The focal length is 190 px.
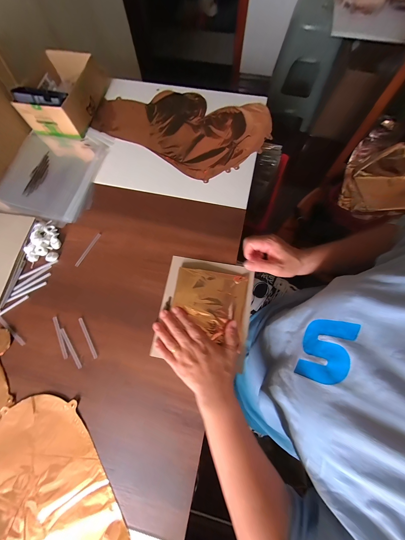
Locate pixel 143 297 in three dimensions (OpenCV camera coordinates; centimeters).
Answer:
(-11.7, 5.5, 36.3)

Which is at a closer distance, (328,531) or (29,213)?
(328,531)

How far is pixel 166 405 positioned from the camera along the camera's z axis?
0.305m

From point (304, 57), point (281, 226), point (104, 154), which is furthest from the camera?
point (304, 57)

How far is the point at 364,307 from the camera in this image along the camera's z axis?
21.6cm

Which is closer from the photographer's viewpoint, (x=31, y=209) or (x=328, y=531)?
(x=328, y=531)

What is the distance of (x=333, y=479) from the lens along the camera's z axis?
7.28 inches

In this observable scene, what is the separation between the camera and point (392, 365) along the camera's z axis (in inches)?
7.04

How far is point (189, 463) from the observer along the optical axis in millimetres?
279

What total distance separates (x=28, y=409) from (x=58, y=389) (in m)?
0.054

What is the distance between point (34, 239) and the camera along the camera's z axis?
0.383m

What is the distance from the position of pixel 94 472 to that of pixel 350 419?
0.367 meters

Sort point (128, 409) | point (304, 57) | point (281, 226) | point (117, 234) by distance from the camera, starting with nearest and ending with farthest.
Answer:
point (128, 409) < point (117, 234) < point (281, 226) < point (304, 57)

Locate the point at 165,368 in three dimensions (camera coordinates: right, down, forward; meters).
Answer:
(-0.067, 0.174, 0.321)

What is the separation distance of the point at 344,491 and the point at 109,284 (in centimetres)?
41.7

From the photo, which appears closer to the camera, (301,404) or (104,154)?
(301,404)

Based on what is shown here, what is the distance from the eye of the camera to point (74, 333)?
13.42 inches

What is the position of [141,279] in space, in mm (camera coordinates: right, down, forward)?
(-122, 20, 369)

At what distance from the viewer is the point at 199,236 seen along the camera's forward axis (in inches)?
15.68

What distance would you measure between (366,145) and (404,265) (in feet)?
2.615

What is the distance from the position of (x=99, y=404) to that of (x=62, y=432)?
6.6cm

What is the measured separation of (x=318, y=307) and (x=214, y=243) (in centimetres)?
21.4

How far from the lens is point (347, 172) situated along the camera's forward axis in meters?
0.809
